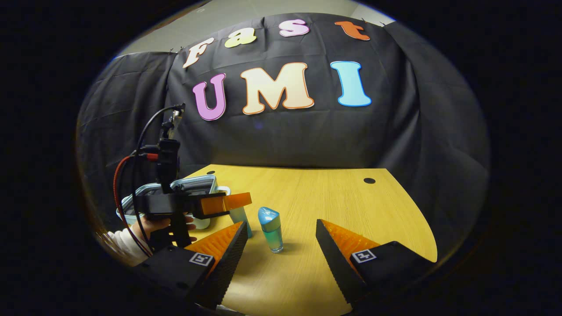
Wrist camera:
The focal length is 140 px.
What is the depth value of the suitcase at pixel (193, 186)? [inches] ~22.6 in.
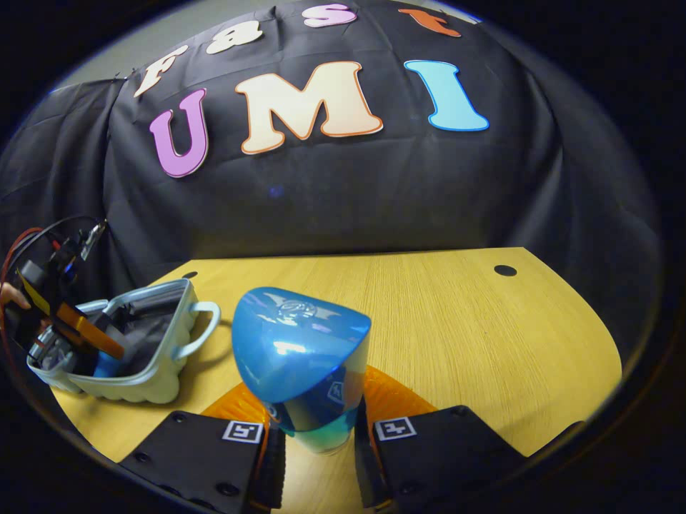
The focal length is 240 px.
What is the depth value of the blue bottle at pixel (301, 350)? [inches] ~2.4 in.
